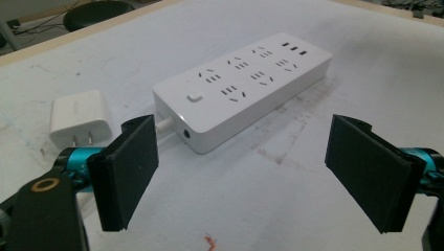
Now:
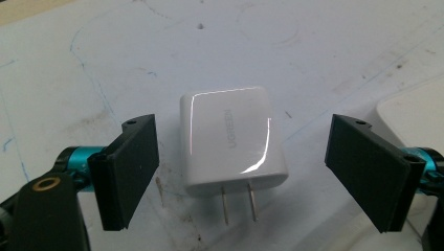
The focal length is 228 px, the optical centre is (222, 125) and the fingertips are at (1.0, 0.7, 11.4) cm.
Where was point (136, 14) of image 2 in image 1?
[33, 73]
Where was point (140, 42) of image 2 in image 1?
[35, 87]
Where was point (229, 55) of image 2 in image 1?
[95, 86]
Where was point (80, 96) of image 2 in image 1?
out of view
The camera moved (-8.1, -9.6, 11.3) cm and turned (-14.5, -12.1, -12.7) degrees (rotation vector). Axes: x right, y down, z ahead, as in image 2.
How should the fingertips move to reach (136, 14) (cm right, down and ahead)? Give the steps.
Match in image 1: (33, 73)
Lens distortion: small
With the camera's turn undone = (33, 73) rotated by (14.5, 12.1, 12.7) degrees = (108, -16)
Shift in y = -16 − 14 = -30 px
Pixels from centre = -16 − 125 = -141 px
Depth = (focal length × move down − pixels from centre × move ahead) ÷ shift = (228 × (-9.6) − (-141) × 11.3) ÷ (-30) = (-2188.8 − (-1593.3)) ÷ (-30) = -595.5 ÷ (-30) = 19.9 cm
Right of the camera ≈ -7.6 cm
Down from the camera ≈ -9.9 cm
From the fingertips = (right, down, depth) − fingertips = (-7.6, -9.9, 19.9) − (1.0, 0.7, 11.4) = (-8.6, -10.6, 8.5) cm
Would closing now pinch that exact spot? no
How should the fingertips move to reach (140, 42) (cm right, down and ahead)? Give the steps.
Match in image 1: (35, 87)
Lens distortion: small
With the camera's turn undone = (35, 87) rotated by (14.5, 12.1, 12.7) degrees = (109, -1)
Shift in y = -1 − 42 = -43 px
Pixels from centre = -1 − 125 = -126 px
Depth = (focal length × move down − pixels from centre × move ahead) ÷ shift = (228 × (-9.6) − (-126) × 11.3) ÷ (-43) = (-2188.8 − (-1423.8)) ÷ (-43) = -765 ÷ (-43) = 17.8 cm
Right of the camera = (x − centre x) × depth ÷ focal length = (140 − 222) × 17.8 ÷ 228 = -6.4 cm
Down from the camera = (y − centre y) × depth ÷ focal length = (42 − 125) × 17.8 ÷ 228 = -6.5 cm
From the fingertips = (right, down, depth) − fingertips = (-6.4, -6.5, 17.8) − (1.0, 0.7, 11.4) = (-7.4, -7.2, 6.4) cm
Would closing now pinch that exact spot? no
